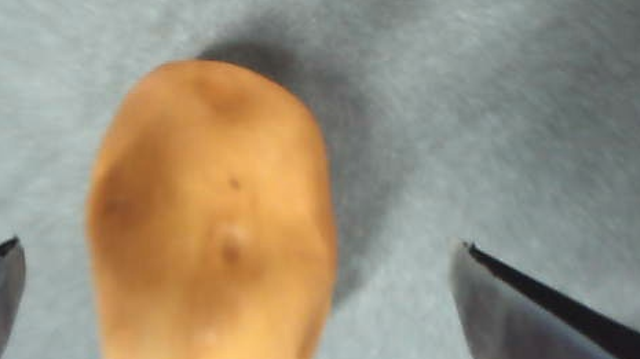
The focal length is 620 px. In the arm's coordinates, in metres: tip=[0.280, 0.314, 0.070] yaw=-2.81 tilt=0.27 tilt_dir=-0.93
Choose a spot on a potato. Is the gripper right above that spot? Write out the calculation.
Potato: pixel (212, 241)
Spot straight below the gripper: (249, 252)
Gap right in the image ≈ -0.008 m
Gap up in the image ≈ 0.003 m
Image right, in the arm's axes = (cos(yaw), sin(yaw)) = (cos(-2.81), sin(-2.81)) = (-0.946, -0.326)
Image up, in the arm's axes = (-sin(yaw), cos(yaw)) = (0.326, -0.946)
Move = gap right × image right + gap up × image up = -0.008 × (-0.946, -0.326) + 0.003 × (0.326, -0.946) = (0.009, 0.000) m
Goal = tip + move = (0.280, 0.314) + (0.009, 0.000) = (0.289, 0.314) m
Distance to move = √(0.009² + 0.000²) = 0.009 m
Lined up (within 0.02 m)? 0.009 < 0.02, so yes
